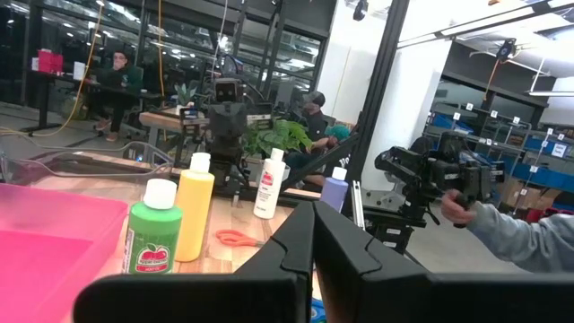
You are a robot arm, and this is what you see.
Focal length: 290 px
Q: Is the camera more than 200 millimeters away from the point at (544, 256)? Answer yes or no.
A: yes
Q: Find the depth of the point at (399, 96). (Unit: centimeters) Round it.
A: 371 centimeters
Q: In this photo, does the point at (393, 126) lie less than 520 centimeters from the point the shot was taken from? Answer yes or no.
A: yes
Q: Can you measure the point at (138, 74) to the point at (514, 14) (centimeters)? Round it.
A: 373 centimeters
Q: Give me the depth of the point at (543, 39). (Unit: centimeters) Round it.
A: 391 centimeters
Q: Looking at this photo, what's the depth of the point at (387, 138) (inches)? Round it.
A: 148 inches
